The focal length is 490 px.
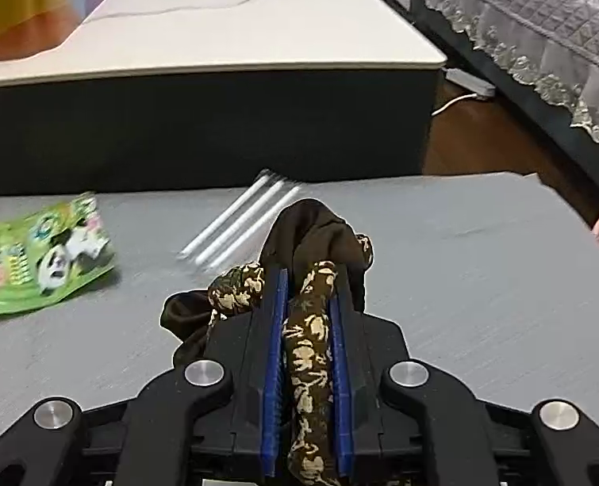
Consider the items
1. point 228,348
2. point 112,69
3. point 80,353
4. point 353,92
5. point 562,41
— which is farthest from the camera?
point 562,41

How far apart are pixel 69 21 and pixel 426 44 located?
294mm

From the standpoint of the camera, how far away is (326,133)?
345 millimetres

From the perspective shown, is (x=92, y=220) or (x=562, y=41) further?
(x=562, y=41)

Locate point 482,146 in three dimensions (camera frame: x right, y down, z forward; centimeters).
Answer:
(41.3, -20.8, 103.0)

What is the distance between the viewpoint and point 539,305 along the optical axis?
28.2cm

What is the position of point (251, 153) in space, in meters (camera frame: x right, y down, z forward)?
(-0.034, -0.064, 0.346)

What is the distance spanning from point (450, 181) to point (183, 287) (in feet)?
0.728

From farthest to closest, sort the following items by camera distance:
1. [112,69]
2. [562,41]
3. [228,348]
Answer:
1. [562,41]
2. [112,69]
3. [228,348]

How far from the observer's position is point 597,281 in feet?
0.966

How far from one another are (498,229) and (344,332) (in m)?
0.280

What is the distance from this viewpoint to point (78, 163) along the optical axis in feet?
1.090

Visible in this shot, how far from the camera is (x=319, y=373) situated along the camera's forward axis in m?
0.091

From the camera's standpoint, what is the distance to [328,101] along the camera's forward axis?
32.8cm

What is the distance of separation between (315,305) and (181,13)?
379mm

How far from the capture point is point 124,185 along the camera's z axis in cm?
34.8

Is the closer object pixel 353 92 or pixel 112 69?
pixel 112 69

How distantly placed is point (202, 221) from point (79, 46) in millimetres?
169

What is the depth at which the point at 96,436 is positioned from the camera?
0.229 ft

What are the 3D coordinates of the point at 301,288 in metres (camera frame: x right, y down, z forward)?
(0.000, 0.011, 0.113)

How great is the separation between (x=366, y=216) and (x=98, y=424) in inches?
11.34

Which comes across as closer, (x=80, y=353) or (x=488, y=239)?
(x=80, y=353)

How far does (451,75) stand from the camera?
129.3 centimetres
